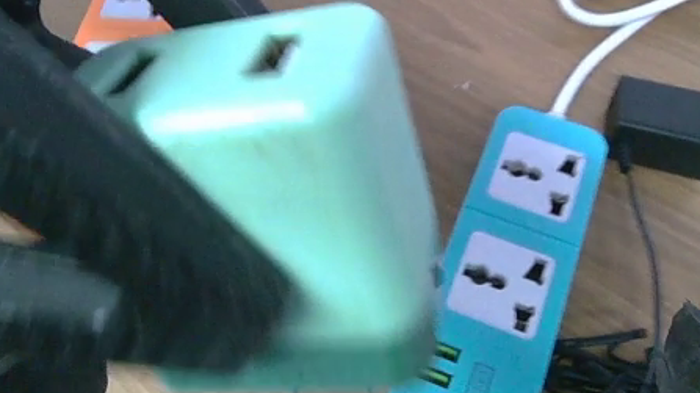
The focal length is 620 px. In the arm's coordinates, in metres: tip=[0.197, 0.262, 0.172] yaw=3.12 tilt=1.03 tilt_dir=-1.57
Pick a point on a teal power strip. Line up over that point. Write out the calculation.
Teal power strip: at (279, 110)
Where the gripper would land: (384, 347)
Error right in the image ≈ -0.007 m
Error up in the image ≈ 0.010 m
Image right, in the arm's axes = (cos(yaw), sin(yaw)) = (cos(3.12), sin(3.12)) = (-1.000, 0.022)
Image up, in the arm's axes = (-sin(yaw), cos(yaw)) = (-0.022, -1.000)
Move = error right · image right + error up · image up = -0.007 · (-1.000, 0.022) + 0.010 · (-0.022, -1.000) = (0.007, -0.010) m
Goal = tip + move = (0.197, 0.262) + (0.007, -0.010) = (0.204, 0.252) m
Distance to move = √(0.007² + (-0.010)²) = 0.012 m
Lined up to begin with (within 0.02 m)? 0.012 < 0.02, so yes
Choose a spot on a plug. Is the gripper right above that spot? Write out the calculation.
Plug: at (666, 127)
Where the gripper would land: (384, 347)
Error right in the image ≈ 0.117 m
Error up in the image ≈ 0.122 m
Image right, in the arm's axes = (cos(yaw), sin(yaw)) = (cos(3.12), sin(3.12)) = (-1.000, 0.022)
Image up, in the arm's axes = (-sin(yaw), cos(yaw)) = (-0.022, -1.000)
Move = error right · image right + error up · image up = 0.117 · (-1.000, 0.022) + 0.122 · (-0.022, -1.000) = (-0.120, -0.119) m
Goal = tip + move = (0.197, 0.262) + (-0.120, -0.119) = (0.077, 0.143) m
Distance to move = √((-0.120)² + (-0.119)²) = 0.169 m
Lined up (within 0.02 m)? 0.169 ≥ 0.02, so no
